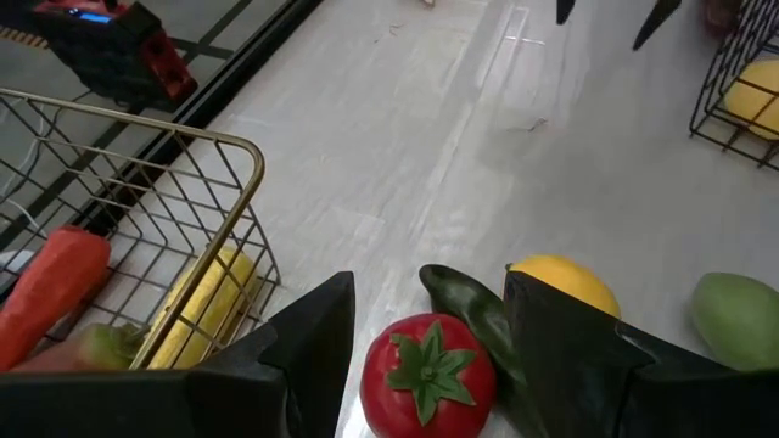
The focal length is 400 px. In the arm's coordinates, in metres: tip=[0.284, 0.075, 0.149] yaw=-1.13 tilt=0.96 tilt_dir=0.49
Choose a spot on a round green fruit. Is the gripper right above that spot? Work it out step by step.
Round green fruit: at (739, 319)
Going straight down, the gripper lands at: (427, 376)
Error right in the image ≈ 0.170 m
Error up in the image ≈ 0.032 m
Image right, in the arm's axes = (cos(yaw), sin(yaw)) = (cos(-1.13), sin(-1.13)) = (0.427, -0.904)
Image up, in the arm's axes = (-sin(yaw), cos(yaw)) = (0.904, 0.427)
Move = error right × image right + error up × image up = 0.170 × (0.427, -0.904) + 0.032 × (0.904, 0.427) = (0.102, -0.140) m
New position = tip + move = (0.284, 0.075) + (0.102, -0.140) = (0.386, -0.065) m
Length of the move = √(0.102² + (-0.140)²) = 0.173 m
Lined up (within 0.02 m)? 0.173 ≥ 0.02, so no
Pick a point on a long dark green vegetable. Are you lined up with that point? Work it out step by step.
Long dark green vegetable: at (469, 309)
Going straight down, the gripper lands at: (427, 376)
Error right in the image ≈ 0.026 m
Error up in the image ≈ 0.044 m
Image right, in the arm's axes = (cos(yaw), sin(yaw)) = (cos(-1.13), sin(-1.13)) = (0.427, -0.904)
Image up, in the arm's axes = (-sin(yaw), cos(yaw)) = (0.904, 0.427)
Move = error right × image right + error up × image up = 0.026 × (0.427, -0.904) + 0.044 × (0.904, 0.427) = (0.051, -0.005) m
New position = tip + move = (0.284, 0.075) + (0.051, -0.005) = (0.335, 0.070) m
Length of the move = √(0.051² + (-0.005)²) = 0.051 m
Lined up (within 0.02 m)? 0.051 ≥ 0.02, so no
